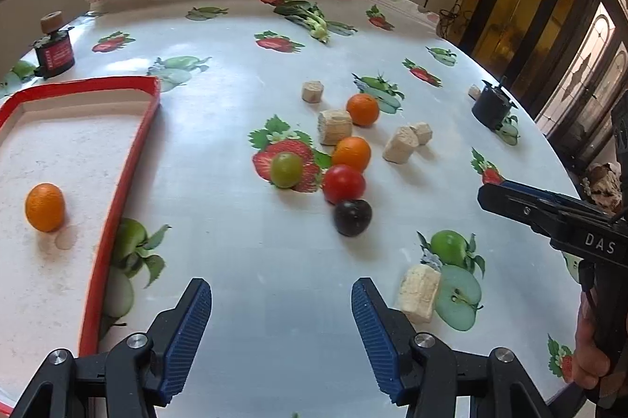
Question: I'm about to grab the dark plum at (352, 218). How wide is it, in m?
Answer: Approximately 0.028 m.

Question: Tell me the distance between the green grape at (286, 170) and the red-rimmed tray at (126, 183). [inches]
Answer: It's about 4.6 in.

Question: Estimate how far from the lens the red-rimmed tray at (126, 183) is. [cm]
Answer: It's about 18.5 cm away.

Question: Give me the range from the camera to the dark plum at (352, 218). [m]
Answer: 0.194 m or so.

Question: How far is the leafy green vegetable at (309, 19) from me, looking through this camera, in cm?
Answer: Depth: 44.7 cm.

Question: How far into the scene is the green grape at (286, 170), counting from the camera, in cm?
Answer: The camera is 21.3 cm from the green grape at (286, 170).

